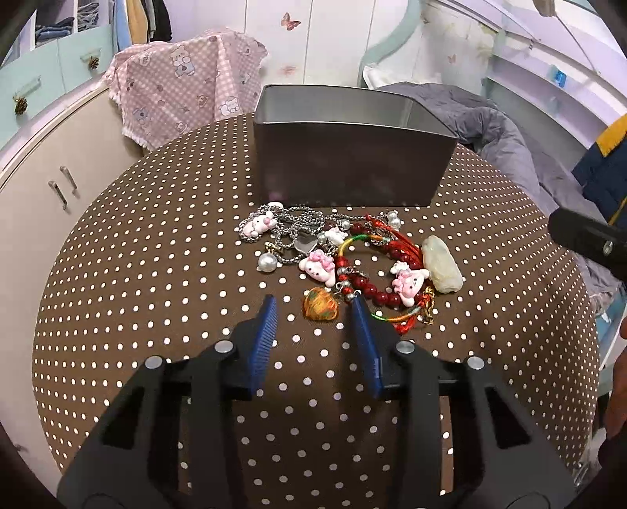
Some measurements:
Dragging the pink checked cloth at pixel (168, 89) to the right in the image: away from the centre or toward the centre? Toward the centre
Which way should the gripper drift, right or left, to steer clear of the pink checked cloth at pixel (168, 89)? Right
